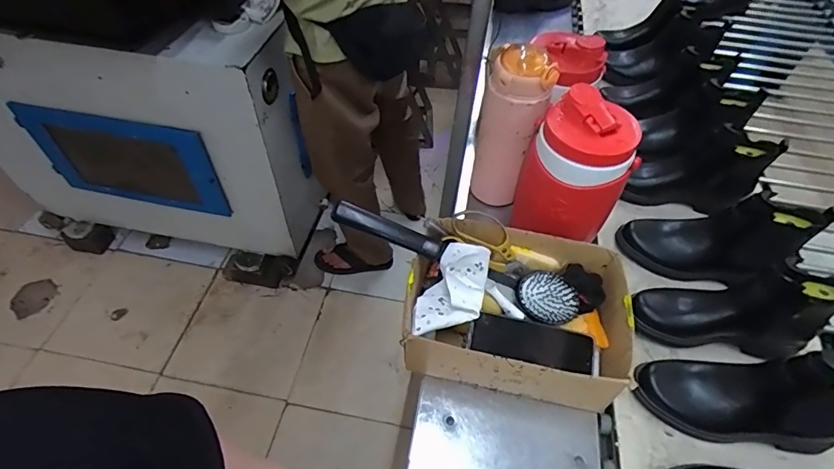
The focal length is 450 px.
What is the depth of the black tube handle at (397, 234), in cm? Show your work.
Edge pixels: (333, 208), (443, 252)
Actual size ≈ 15.9 cm
Apparent size = sqrt((443 - 333)^2 + (252 - 208)^2) = 118 px
Depth = focal length * actual size / apparent size = 450 * 15.9 / 118 = 60.6 cm
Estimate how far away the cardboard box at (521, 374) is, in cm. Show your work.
Edge pixels: (402, 318), (631, 318)
Actual size ≈ 31.1 cm
Apparent size = 631 - 402 = 229 px
Depth = focal length * actual size / apparent size = 450 * 31.1 / 229 = 61.1 cm
